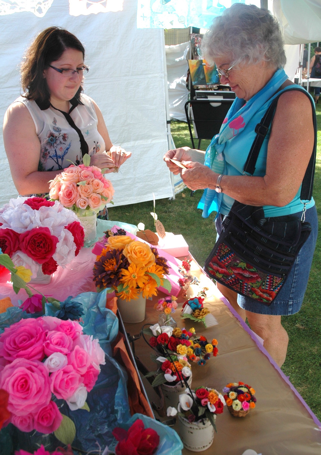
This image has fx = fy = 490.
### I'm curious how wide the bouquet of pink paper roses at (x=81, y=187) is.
0.22 m

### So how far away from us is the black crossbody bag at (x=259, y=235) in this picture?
1.60 m

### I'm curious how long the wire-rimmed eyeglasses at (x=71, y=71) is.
0.15 m

